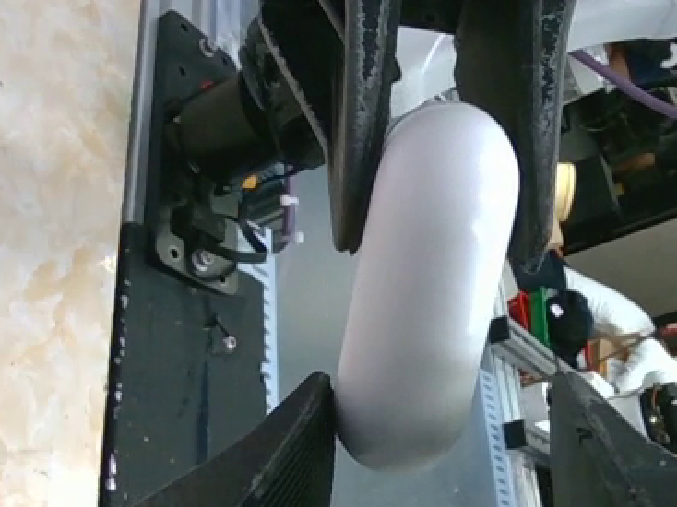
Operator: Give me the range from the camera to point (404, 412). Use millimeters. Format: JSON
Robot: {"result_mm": 128}
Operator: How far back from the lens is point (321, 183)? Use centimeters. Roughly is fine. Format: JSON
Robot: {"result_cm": 68}
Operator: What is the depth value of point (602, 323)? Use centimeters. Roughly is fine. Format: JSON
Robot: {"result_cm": 320}
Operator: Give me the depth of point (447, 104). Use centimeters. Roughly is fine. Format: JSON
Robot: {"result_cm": 13}
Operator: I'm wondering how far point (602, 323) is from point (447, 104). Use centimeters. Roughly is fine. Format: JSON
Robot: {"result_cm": 326}
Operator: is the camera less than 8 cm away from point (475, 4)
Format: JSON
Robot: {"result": false}
